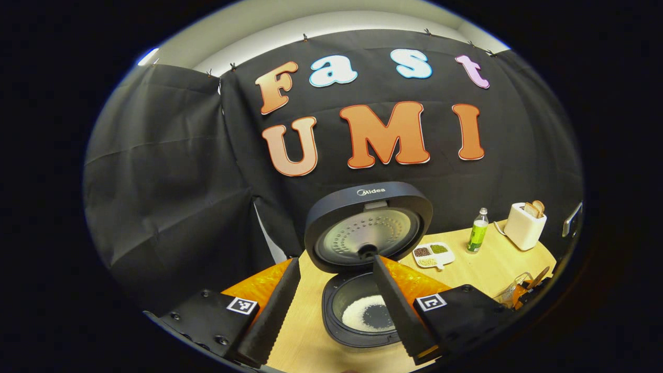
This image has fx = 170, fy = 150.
Q1. In terms of distance to the camera, which is greater: the surface at (435, 278) or the surface at (376, 119)?
A1. the surface at (376, 119)

Q2. What's the depth to the surface at (238, 156)? Roughly is fine.
A2. around 0.95 m

Q3. How much distance separates the camera from the surface at (456, 211)? Roughly is fine.
A3. around 0.63 m

